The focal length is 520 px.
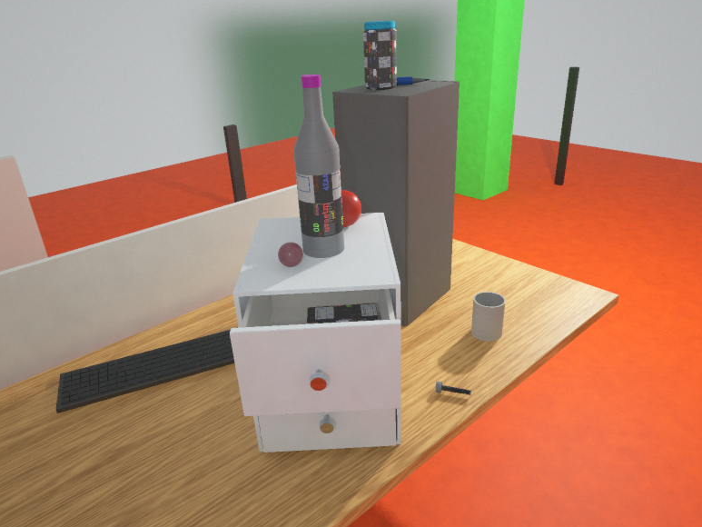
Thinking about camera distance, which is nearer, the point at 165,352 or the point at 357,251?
the point at 357,251

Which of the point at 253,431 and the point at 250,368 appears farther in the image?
the point at 253,431

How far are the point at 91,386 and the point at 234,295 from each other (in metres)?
0.542

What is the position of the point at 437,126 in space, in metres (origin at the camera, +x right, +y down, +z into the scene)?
(0.199, -0.315, 1.189)

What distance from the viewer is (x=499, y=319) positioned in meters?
1.216

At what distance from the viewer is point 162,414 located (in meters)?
1.060

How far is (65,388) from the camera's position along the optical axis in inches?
44.23

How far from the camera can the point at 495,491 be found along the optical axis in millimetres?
1621

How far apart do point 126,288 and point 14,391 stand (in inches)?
13.00

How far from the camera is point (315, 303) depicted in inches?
42.45

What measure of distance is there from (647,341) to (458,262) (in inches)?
47.96

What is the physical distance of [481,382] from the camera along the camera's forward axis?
110.5 cm

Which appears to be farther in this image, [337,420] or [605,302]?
[605,302]

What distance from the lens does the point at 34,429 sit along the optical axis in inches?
40.89

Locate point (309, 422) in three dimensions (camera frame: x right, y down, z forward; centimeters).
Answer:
(-7.4, 28.3, 91.7)

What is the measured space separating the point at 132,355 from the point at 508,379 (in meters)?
0.867

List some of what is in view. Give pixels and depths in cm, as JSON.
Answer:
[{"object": "ball", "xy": [290, 254], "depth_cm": 85.6}, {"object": "jar", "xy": [380, 54], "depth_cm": 112.5}, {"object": "bolt", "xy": [450, 389], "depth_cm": 106.9}, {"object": "bottle", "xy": [318, 177], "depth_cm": 84.4}]

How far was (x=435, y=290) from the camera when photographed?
4.571 feet
